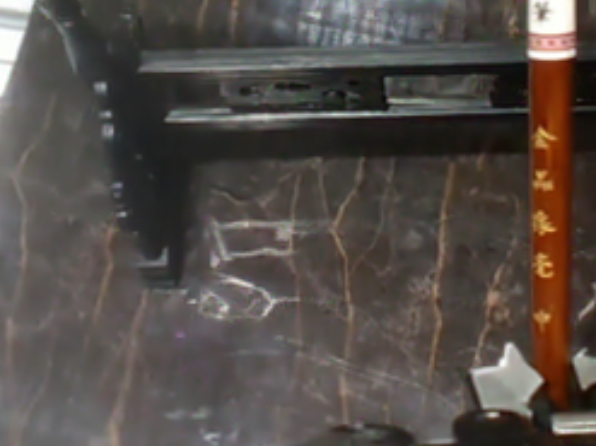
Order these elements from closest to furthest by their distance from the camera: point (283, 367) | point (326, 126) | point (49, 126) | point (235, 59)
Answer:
point (235, 59) < point (326, 126) < point (283, 367) < point (49, 126)

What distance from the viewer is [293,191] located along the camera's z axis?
0.493 m

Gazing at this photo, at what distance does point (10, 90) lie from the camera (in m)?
0.518

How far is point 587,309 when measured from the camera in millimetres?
467

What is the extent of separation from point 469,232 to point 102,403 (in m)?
0.174

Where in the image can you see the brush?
(544, 145)

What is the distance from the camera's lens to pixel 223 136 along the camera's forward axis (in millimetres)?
504

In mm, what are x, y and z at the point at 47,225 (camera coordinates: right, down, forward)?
(-112, 1, 498)

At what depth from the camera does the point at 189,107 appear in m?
0.427

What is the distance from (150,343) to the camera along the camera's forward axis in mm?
479

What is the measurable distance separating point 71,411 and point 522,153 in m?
0.226

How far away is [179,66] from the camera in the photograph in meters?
0.379

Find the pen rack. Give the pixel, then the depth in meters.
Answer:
[295, 87], 0.400 meters

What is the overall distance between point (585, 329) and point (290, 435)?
0.133 meters

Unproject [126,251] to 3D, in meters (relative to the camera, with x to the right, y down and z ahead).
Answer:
(-0.076, 0.013, 0.492)

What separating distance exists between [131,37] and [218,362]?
154mm

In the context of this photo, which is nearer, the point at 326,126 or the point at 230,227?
the point at 326,126

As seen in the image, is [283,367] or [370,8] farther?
[370,8]

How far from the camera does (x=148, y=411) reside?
18.54 inches
